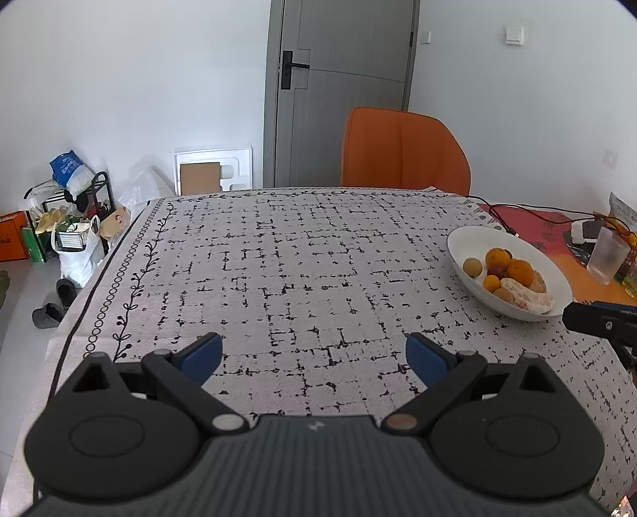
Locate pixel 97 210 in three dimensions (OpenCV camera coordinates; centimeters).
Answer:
(-128.6, -32.4, 137.6)

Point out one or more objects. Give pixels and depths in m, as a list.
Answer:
- patterned cloth (303, 255): 0.375 m
- plate (464, 239): 0.399 m

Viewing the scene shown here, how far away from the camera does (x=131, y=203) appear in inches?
55.08

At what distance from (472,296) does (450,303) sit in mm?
42

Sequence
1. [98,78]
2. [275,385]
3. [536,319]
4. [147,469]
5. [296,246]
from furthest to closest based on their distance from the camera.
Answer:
[98,78] > [296,246] > [536,319] > [275,385] > [147,469]

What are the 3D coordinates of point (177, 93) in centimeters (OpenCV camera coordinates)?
(-78.4, -97.6, 133.7)

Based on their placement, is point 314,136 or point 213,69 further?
point 314,136

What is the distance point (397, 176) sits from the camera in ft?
2.88

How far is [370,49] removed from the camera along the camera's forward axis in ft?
4.57

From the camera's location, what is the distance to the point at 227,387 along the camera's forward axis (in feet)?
0.72

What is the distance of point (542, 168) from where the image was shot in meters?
0.81

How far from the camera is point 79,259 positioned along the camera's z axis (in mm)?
1235

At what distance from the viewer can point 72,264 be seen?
4.066ft

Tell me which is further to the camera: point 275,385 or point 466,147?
point 466,147

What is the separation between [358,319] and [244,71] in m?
1.61

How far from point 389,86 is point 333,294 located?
1727mm

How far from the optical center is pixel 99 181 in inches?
55.11

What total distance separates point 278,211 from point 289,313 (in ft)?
0.77
